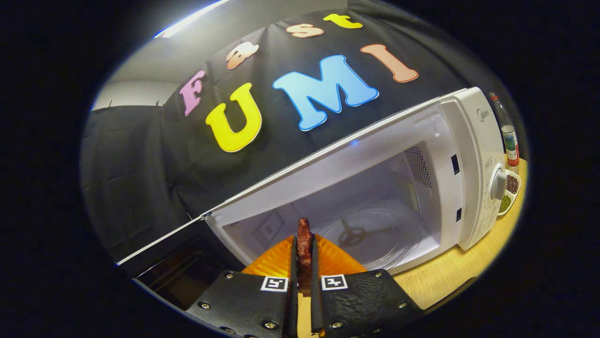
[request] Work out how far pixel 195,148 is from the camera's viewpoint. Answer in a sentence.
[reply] Pixel 195,148 lies at roughly 68.0 centimeters from the camera.
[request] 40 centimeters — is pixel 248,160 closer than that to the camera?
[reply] no
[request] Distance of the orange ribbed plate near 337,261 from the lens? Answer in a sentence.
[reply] Looking through the camera, the orange ribbed plate near 337,261 is about 8.9 centimeters away.
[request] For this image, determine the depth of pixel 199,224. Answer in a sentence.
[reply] From the viewpoint of this photo, pixel 199,224 is 15.7 centimeters away.
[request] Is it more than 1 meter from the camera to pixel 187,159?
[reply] no
